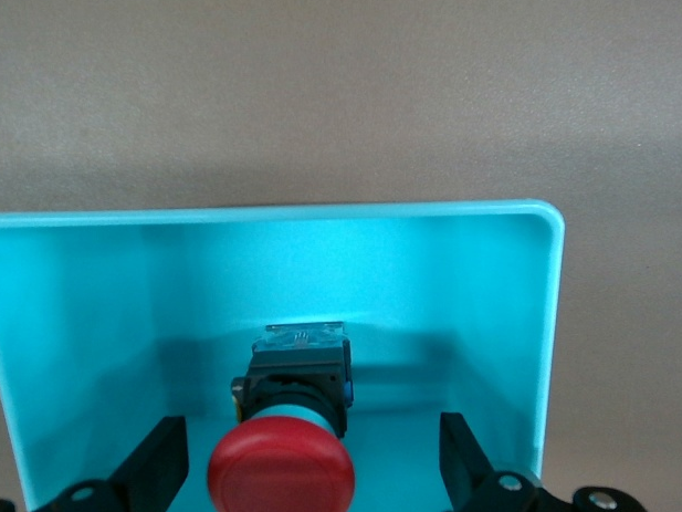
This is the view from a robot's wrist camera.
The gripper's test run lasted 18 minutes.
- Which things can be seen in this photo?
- A blue bin holding a red push button with a black body, two black gripper fingers, and a plain greyish-brown surface.
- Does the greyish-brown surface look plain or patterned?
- Plain
- How far is it from the cyan tray at <272, 212> over to the red button at <282, 474>? No need to be exact.
- Approximately 0.07 m.
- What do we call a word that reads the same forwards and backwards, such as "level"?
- It is called a palindrome.
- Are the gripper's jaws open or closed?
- Open
- farther from camera: the surface at <276, 380> than the red button at <282, 474>?
- Yes.
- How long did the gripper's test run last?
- The test run lasted 18 minutes.
- Quick one: the surface at <121, 335> or the cyan tray at <272, 212>, which is farther out from the camera?
- The surface at <121, 335>.
- Need depth of the surface at <654, 351> from the camera. No need to be exact.
- Approximately 0.18 m.
